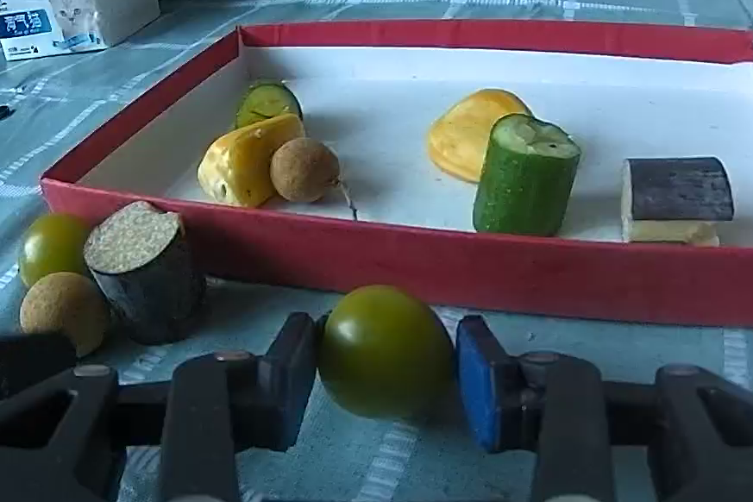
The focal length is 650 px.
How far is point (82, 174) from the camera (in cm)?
26.0
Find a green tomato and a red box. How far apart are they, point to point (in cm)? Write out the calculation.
Green tomato: at (386, 351), depth: about 13.3 cm
Red box: at (460, 278), depth: about 19.2 cm
Gap across the image: about 2.3 cm
Depth gap = 19.2 - 13.3 = 5.9 cm
Distance = sqrt(gap across the image^2 + depth gap^2) = sqrt(2.3^2 + 5.9^2) = 6.3 cm
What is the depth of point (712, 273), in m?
0.166
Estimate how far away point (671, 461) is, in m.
0.070
